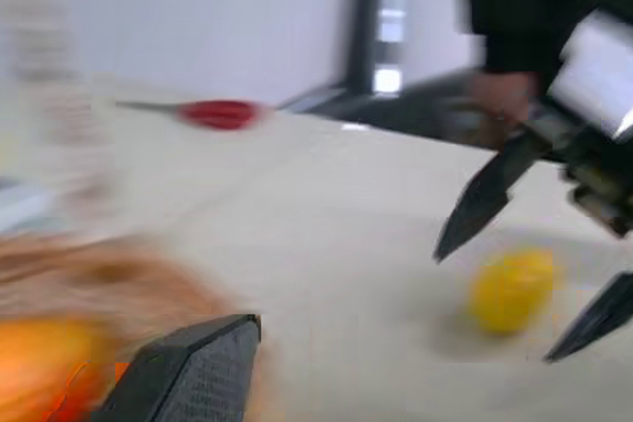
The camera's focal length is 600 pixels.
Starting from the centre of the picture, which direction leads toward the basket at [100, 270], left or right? left
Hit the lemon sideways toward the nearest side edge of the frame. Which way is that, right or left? right
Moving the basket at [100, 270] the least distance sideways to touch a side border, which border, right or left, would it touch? left
